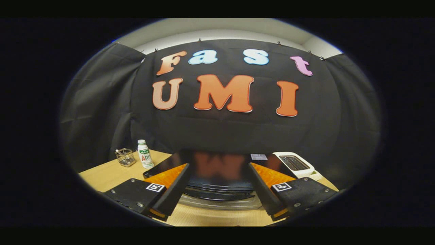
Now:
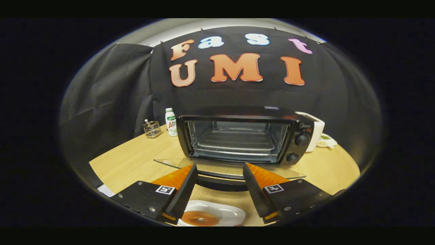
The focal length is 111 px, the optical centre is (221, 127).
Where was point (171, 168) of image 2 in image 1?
hidden
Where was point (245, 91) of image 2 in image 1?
[229, 123]
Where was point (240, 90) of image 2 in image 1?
[224, 121]
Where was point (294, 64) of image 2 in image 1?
[290, 90]
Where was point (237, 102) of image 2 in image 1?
[220, 134]
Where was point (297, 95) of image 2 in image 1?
[286, 128]
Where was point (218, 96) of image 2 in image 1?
[200, 126]
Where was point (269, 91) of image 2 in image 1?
[257, 124]
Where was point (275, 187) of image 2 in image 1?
on the gripper
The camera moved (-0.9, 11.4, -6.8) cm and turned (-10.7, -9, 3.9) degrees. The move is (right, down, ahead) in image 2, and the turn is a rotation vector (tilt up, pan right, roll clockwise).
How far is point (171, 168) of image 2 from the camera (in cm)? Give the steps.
In image 1: hidden, so can't triangulate
Depth by eye ≈ 32.4 cm
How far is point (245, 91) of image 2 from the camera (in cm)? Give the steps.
In image 1: (229, 123)
Lens distortion: too large to triangulate
Depth by eye ≈ 66.1 cm
